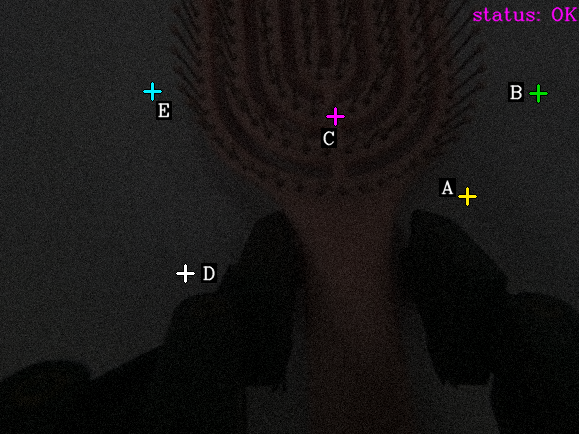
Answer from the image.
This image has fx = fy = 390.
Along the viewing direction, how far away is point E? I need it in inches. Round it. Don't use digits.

Five inches.

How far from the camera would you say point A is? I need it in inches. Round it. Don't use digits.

Four inches.

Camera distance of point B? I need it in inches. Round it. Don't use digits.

Four inches.

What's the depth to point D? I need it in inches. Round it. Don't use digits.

Four inches.

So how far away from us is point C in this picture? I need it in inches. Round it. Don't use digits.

Three inches.

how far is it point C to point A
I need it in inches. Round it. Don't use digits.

Two inches.

